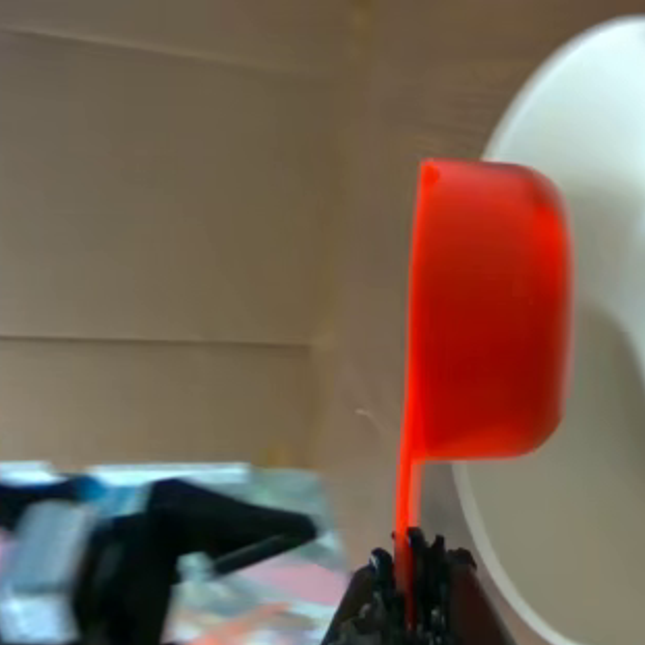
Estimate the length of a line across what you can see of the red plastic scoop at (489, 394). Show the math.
Physical size ≈ 2.4 cm
Edges: (407, 389), (560, 399)
Apparent size = sqrt((560 - 407)^2 + (399 - 389)^2) = 153 px
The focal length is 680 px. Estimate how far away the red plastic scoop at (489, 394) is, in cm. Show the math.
Depth = focal length * physical size / apparent size = 680 * 2.4 / 153 = 10.7 cm
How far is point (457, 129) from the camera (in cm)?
52.7
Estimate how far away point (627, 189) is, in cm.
22.4
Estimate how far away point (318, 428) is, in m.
1.039
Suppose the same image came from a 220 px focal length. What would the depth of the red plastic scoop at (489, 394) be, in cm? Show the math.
Depth = focal length * physical size / apparent size = 220 * 2.4 / 153 = 3.5 cm
